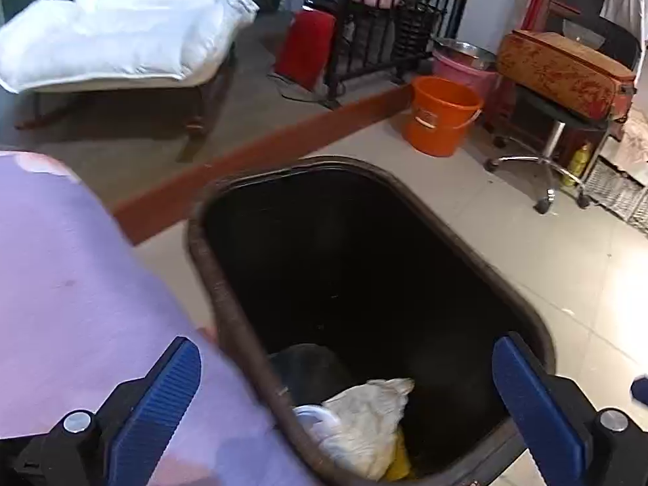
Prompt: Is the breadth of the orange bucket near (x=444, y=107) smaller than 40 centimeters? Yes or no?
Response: Yes.

